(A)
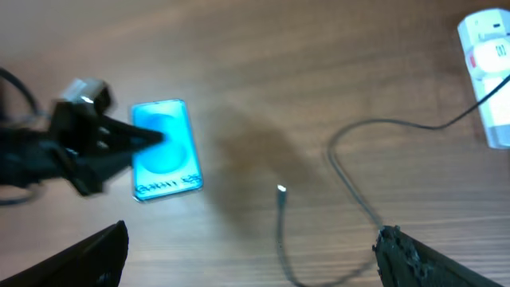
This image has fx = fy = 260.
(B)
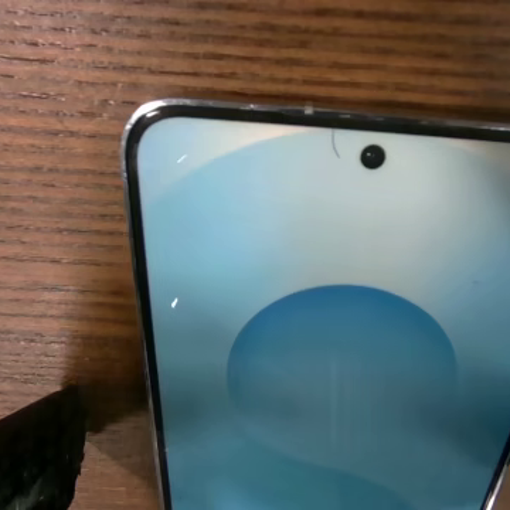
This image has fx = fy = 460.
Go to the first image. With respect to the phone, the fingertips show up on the right side of the frame.
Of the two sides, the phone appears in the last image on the right.
